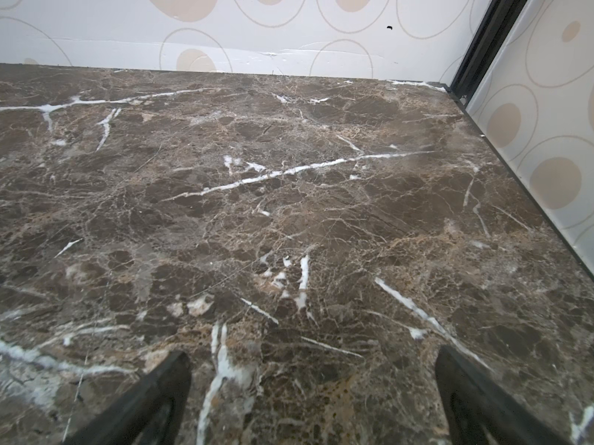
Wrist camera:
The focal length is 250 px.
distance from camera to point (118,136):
26.5 centimeters
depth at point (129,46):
36.4 centimeters
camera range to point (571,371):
14.9 centimeters
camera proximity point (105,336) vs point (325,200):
Point (105,336)
